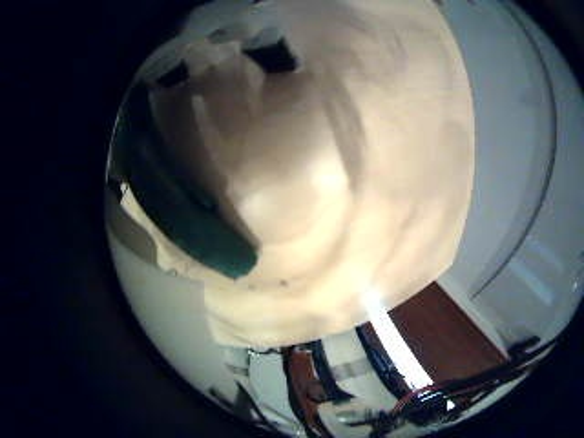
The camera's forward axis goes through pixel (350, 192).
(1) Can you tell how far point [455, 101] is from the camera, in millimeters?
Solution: 97 millimetres
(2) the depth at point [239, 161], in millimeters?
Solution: 64 millimetres
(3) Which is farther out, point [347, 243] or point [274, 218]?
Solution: Point [347, 243]
